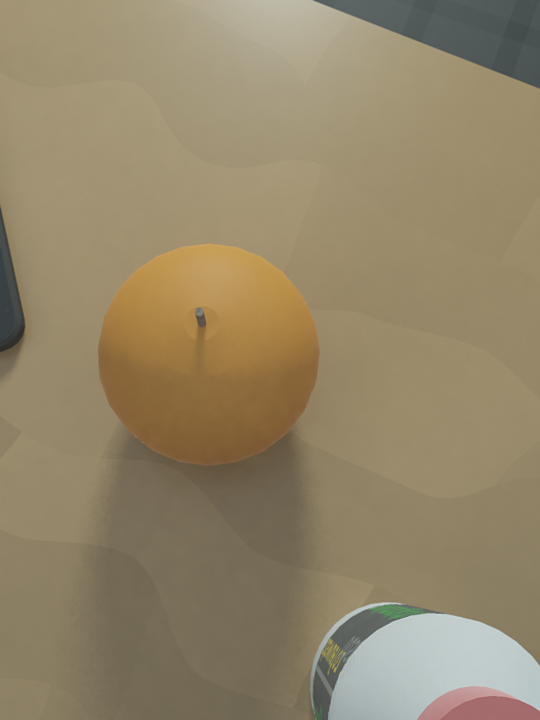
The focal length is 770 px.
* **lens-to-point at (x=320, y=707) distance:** 8.3 in.
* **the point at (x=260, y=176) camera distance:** 12.2 in.
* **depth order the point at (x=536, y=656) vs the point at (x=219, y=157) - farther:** The point at (x=219, y=157).
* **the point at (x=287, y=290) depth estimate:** 9.4 in.
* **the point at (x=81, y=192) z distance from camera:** 12.1 in.
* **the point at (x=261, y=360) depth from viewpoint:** 8.8 in.
